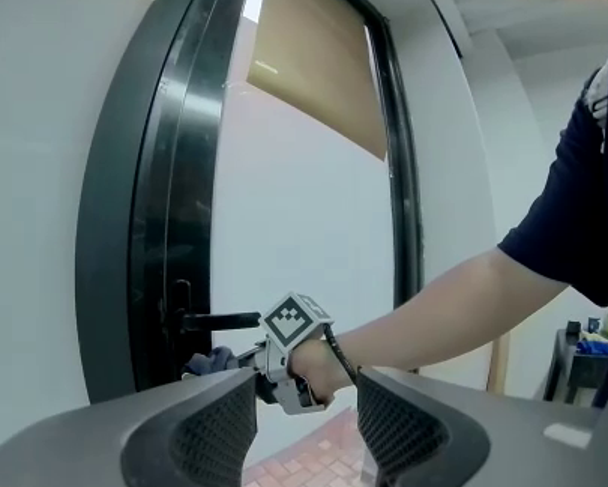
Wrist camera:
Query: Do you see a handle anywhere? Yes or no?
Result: Yes.
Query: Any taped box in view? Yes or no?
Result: No.
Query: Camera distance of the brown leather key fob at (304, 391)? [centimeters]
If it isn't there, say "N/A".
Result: N/A
